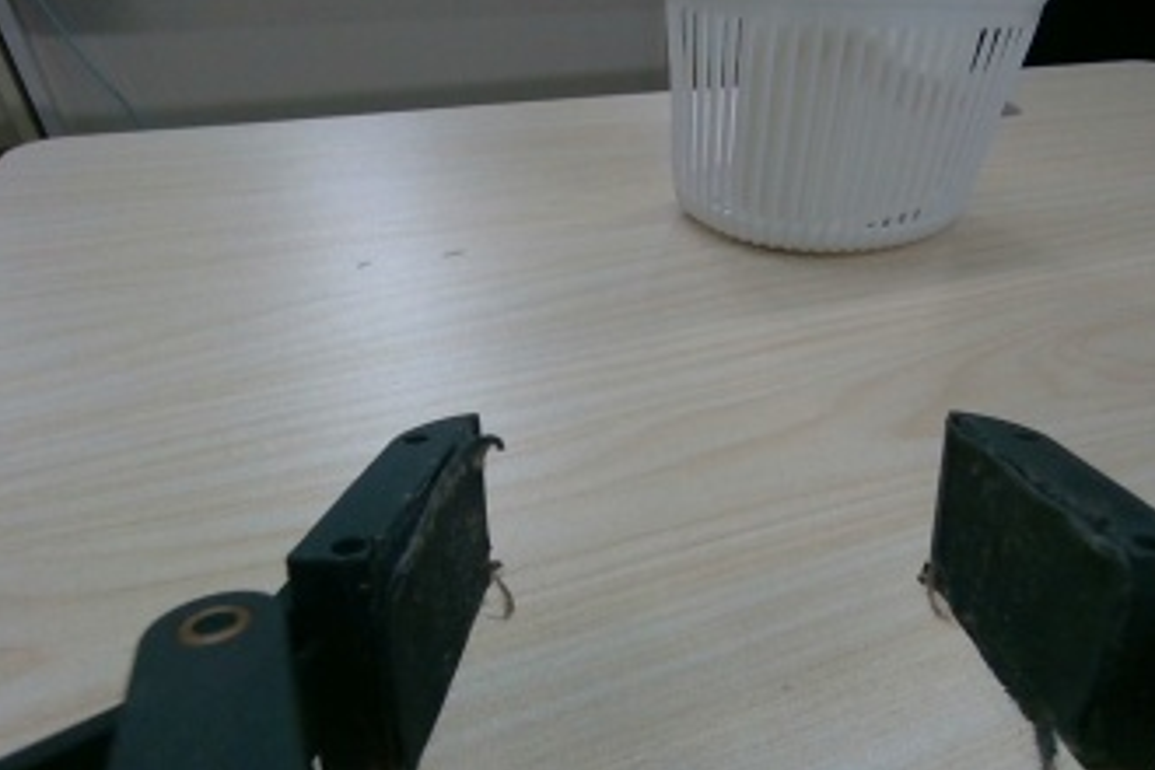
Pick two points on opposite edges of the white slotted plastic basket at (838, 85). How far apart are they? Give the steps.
Physical size ~ 12.1 cm
Opposite edges: (673, 120), (995, 120)
Apparent size = 995 - 673 = 322 px
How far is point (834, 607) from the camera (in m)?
0.16
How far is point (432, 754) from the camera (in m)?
0.13
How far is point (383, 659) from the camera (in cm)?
6.9
